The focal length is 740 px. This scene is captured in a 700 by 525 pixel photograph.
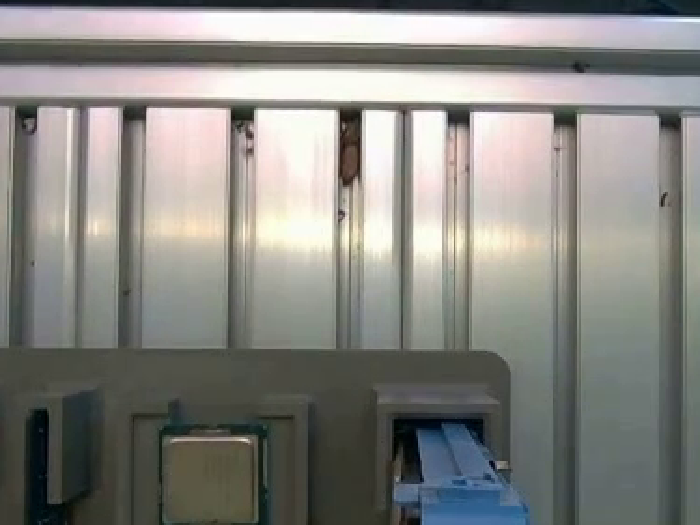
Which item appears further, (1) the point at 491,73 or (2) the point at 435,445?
(1) the point at 491,73

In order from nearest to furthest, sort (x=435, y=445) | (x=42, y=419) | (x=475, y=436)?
1. (x=435, y=445)
2. (x=475, y=436)
3. (x=42, y=419)

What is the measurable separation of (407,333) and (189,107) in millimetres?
118

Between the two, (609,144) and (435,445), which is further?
(609,144)

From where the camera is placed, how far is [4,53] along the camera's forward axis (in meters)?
0.293

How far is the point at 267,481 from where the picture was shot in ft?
0.825

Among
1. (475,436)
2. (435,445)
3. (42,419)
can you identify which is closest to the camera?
(435,445)

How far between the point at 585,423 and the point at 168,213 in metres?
0.172

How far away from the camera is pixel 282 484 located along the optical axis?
25.1cm

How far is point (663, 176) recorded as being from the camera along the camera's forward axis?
0.903 ft

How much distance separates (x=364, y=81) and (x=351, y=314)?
0.087 m

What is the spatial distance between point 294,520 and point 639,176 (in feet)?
0.579

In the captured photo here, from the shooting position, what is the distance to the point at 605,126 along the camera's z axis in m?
0.274

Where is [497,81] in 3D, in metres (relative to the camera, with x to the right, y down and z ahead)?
(0.055, -0.067, 0.277)

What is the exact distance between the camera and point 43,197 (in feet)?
0.931

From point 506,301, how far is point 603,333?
1.50 inches

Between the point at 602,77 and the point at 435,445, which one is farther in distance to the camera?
the point at 602,77

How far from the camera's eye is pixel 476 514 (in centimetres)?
11.7

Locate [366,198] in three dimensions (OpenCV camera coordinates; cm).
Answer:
(0.7, -2.3, 27.7)

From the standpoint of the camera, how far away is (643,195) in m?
0.271

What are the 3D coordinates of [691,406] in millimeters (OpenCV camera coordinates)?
(127, 53, 263)

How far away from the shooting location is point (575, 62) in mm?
283

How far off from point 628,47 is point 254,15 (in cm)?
14.0
